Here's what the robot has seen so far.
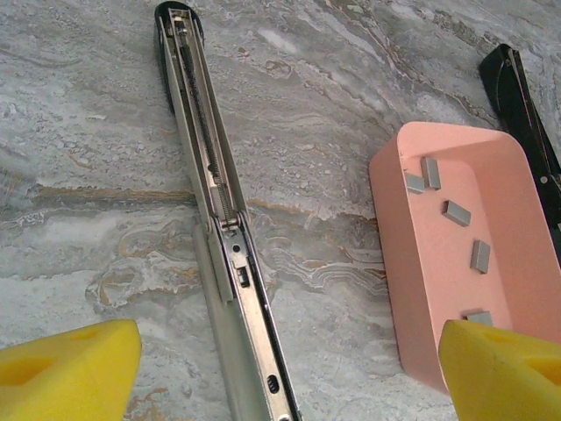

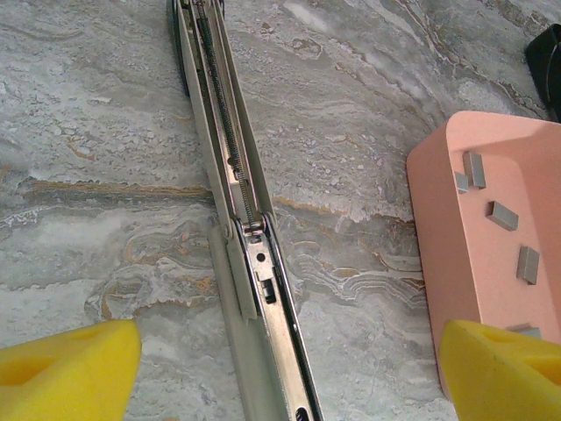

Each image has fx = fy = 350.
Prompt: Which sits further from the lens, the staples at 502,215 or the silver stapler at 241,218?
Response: I think the staples.

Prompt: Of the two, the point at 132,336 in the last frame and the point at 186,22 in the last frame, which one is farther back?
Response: The point at 186,22 in the last frame is further away.

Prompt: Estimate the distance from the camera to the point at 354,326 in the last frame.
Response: Roughly 19.5 centimetres from the viewpoint.

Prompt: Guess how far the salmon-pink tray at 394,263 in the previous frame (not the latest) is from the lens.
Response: 23.5 centimetres from the camera.

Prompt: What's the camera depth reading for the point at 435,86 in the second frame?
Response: 26.5 centimetres.

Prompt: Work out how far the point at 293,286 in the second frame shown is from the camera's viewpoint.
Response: Close to 18.8 centimetres.

